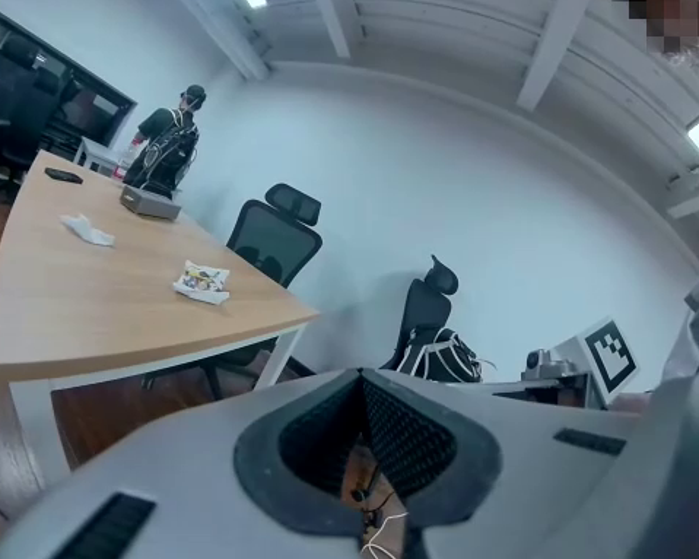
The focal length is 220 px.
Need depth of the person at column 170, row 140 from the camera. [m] About 1.1 m from the camera.
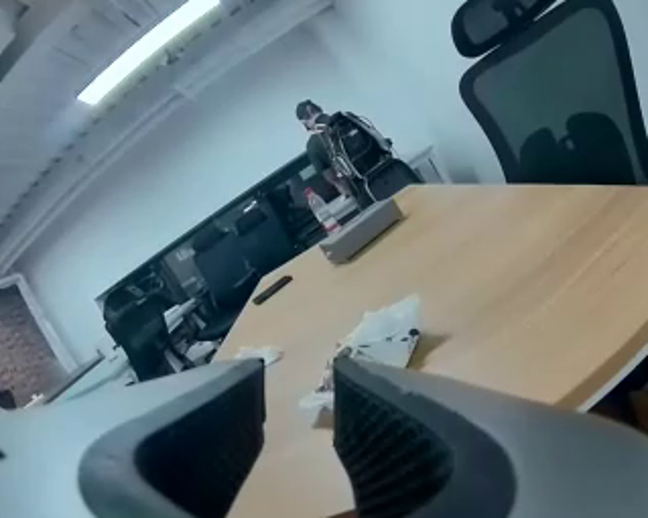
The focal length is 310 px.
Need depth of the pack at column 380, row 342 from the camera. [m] About 0.4 m from the camera.
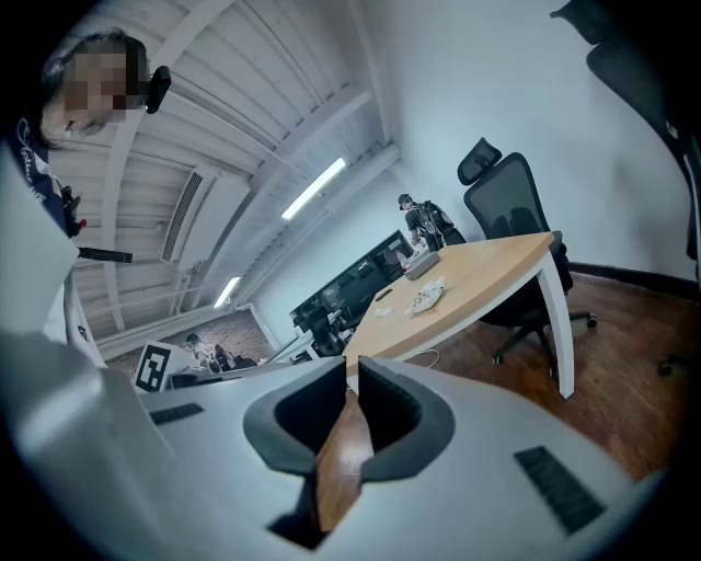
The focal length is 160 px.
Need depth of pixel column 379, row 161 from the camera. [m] About 2.6 m from the camera.
